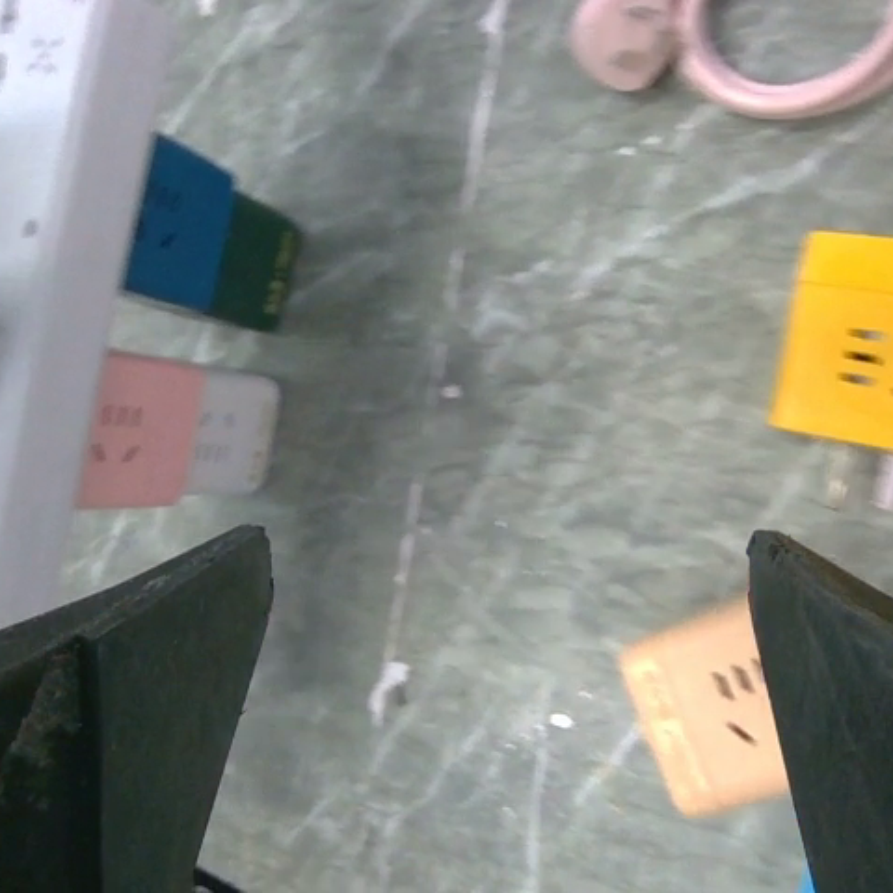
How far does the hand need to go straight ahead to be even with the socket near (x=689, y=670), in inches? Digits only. 0.9
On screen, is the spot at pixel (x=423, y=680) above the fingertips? No
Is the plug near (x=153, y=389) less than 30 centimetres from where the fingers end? Yes
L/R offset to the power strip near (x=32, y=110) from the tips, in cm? left by 14.9
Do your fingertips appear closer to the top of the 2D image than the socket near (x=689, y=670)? Yes
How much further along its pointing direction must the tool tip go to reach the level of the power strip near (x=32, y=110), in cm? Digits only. 15.3
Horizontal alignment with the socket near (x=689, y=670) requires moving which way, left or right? right
